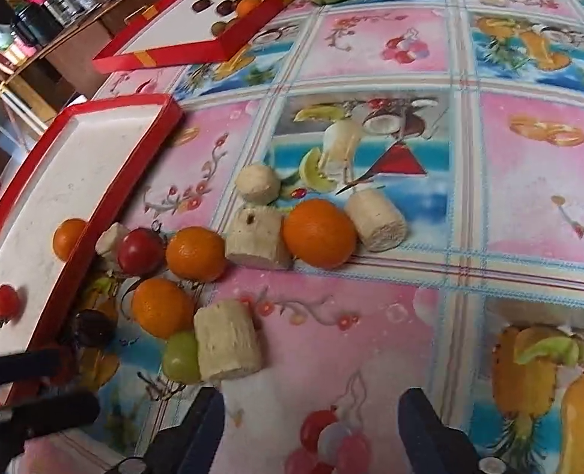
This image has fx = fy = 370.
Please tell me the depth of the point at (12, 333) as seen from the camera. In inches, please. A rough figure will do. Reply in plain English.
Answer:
About 10 inches from the camera.
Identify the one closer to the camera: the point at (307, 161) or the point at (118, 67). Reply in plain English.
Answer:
The point at (307, 161) is nearer.
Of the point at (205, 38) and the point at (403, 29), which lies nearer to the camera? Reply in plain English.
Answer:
The point at (403, 29) is closer to the camera.
